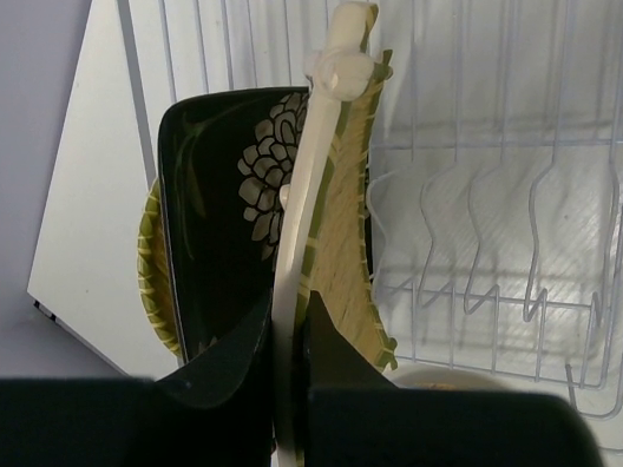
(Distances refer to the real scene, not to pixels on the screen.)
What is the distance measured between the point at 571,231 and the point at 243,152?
0.775ft

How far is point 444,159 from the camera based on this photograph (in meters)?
0.339

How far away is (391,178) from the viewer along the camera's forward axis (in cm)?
35.7

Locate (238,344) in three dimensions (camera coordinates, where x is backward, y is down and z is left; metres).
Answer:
(-0.097, 0.023, 0.015)

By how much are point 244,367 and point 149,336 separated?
469 mm

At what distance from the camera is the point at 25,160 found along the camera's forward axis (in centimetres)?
46.2

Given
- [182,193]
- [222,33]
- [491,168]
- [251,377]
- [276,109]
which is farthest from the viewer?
[222,33]

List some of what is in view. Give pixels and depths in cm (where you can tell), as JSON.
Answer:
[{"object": "black flowered plate", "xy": [220, 210], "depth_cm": 22.2}, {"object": "yellow bamboo plate", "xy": [342, 210]}]

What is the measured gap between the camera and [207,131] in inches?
8.03

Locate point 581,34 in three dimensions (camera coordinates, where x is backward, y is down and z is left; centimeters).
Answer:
(-28.7, -12.3, -16.7)

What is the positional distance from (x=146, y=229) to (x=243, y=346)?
171 millimetres

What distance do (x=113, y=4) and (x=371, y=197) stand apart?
0.931ft

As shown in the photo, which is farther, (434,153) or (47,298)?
(47,298)

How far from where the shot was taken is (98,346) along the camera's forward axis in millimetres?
554

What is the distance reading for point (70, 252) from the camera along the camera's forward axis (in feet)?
1.715

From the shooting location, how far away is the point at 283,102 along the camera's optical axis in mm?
245

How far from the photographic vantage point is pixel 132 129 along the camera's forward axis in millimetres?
438

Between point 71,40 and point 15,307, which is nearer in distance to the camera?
point 71,40
